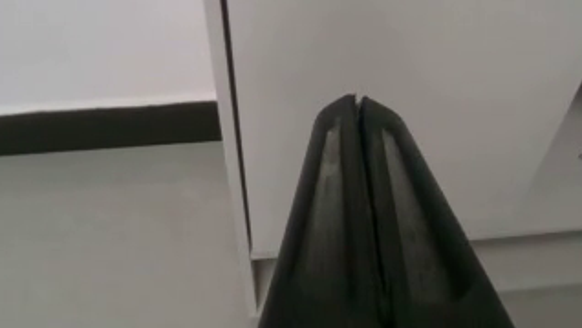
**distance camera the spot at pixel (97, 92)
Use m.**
Estimated at 0.602 meters.

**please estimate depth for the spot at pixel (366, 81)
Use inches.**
Estimated at 12.7 inches.

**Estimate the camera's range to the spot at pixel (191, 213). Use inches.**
Maybe 24.1 inches.

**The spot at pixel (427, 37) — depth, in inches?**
About 12.0 inches from the camera.

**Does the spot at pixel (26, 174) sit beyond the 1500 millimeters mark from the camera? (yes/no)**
no

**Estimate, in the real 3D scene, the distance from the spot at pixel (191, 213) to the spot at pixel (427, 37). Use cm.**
Just about 37.2 centimeters.

